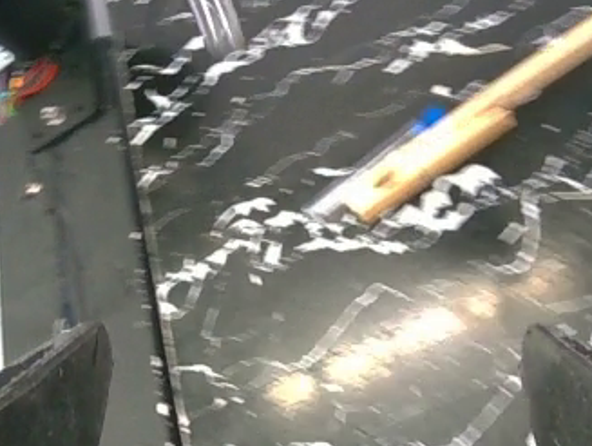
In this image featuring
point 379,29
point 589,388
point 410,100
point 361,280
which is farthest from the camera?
point 379,29

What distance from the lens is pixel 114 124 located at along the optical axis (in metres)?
0.492

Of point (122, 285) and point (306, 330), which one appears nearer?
point (306, 330)

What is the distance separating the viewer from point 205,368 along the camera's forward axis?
1.268ft

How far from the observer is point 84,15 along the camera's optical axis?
54.8 centimetres

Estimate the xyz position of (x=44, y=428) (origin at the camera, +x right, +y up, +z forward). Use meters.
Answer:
(-0.040, -0.033, 0.114)

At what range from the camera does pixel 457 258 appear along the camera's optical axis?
0.336 metres

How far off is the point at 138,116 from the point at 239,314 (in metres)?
0.173

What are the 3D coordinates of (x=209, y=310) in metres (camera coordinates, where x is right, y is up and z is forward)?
(-0.049, -0.049, 0.399)

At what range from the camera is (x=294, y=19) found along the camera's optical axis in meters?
0.445

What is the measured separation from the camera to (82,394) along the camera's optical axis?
0.131m

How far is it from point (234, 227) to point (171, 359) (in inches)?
3.26

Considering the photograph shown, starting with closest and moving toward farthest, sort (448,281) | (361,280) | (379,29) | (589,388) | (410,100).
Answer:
1. (589,388)
2. (448,281)
3. (361,280)
4. (410,100)
5. (379,29)

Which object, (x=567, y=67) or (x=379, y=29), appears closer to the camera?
(x=567, y=67)

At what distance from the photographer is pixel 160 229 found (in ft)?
1.442

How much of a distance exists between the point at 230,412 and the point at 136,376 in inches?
2.69

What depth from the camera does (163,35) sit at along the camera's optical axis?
0.502 meters

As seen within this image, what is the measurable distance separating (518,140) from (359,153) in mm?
86

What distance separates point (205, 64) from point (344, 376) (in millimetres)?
234

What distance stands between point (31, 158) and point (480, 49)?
1.077 feet

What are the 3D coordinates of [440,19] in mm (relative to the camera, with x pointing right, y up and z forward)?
(80, 111, 390)

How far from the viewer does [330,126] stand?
40.2 cm

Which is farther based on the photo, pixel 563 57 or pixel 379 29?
pixel 379 29
